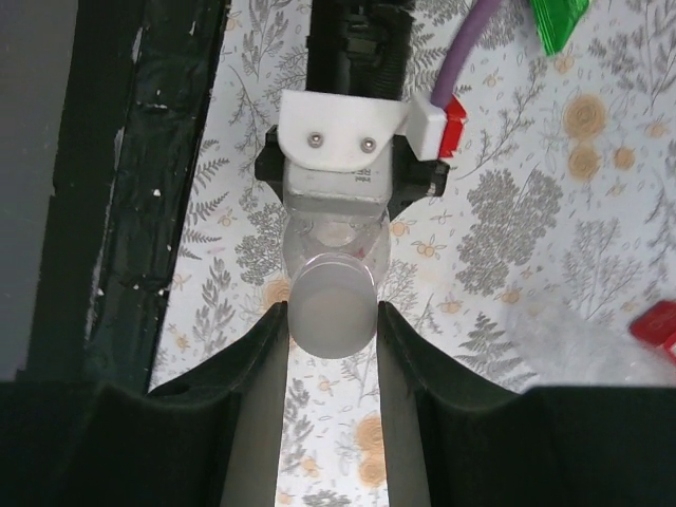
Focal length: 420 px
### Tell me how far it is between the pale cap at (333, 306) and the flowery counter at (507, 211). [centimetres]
29.7

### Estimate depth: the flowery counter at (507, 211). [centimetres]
39.1

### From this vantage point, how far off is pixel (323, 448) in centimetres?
42.7

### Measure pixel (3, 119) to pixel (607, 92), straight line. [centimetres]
55.1

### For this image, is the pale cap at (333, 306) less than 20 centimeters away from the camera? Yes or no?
Yes.

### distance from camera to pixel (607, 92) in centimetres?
37.6

